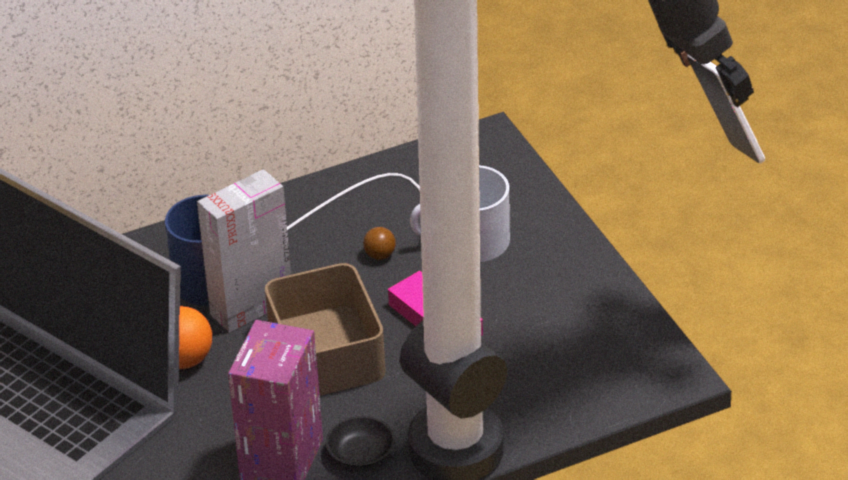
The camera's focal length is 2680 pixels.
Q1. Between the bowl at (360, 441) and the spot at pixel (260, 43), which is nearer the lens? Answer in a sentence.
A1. The spot at pixel (260, 43) and the bowl at (360, 441) differ in depth, and the closer of them is the bowl at (360, 441).

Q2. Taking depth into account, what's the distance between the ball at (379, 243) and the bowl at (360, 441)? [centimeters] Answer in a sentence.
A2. The distance separating the ball at (379, 243) and the bowl at (360, 441) is roughly 31 cm.

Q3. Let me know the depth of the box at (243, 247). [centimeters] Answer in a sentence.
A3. Relative to the camera, the box at (243, 247) sits at a depth of 312 cm.

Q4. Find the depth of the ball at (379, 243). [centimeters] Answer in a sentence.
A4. The ball at (379, 243) appears at a camera distance of 325 cm.

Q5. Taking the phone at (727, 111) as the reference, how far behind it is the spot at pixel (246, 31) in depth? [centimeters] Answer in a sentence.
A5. Subtracting the depth of the phone at (727, 111) from that of the spot at pixel (246, 31) gives 53 cm.

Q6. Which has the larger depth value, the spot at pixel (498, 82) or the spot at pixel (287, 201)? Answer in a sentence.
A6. Comparing how far the spot at pixel (498, 82) and the spot at pixel (287, 201) are from the camera, the farther is the spot at pixel (498, 82).

